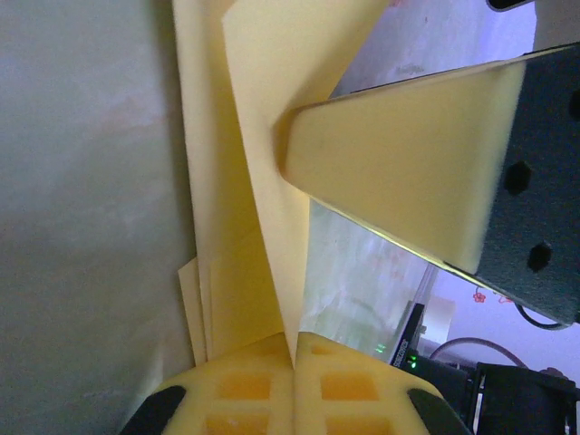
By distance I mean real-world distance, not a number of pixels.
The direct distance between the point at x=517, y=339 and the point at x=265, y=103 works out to 71 cm.
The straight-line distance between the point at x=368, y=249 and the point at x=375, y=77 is 8 cm.
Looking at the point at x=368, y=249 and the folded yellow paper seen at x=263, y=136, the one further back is the point at x=368, y=249.
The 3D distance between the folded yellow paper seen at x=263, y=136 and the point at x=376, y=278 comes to 16 cm.
